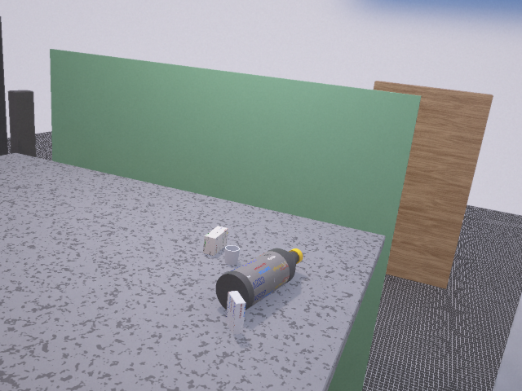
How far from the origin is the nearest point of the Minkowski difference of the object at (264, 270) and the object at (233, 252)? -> 2.6 inches
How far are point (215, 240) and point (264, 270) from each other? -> 8.1 inches
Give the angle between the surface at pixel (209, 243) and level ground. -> 90°
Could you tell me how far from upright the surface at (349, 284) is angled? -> 90°
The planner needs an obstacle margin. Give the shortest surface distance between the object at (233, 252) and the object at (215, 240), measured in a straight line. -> 1.1 inches
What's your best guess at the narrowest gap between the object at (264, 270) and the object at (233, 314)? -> 0.6 inches
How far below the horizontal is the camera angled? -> 17°
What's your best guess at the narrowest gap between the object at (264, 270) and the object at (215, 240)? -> 4.9 inches
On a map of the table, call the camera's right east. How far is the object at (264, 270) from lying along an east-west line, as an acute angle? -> 56°
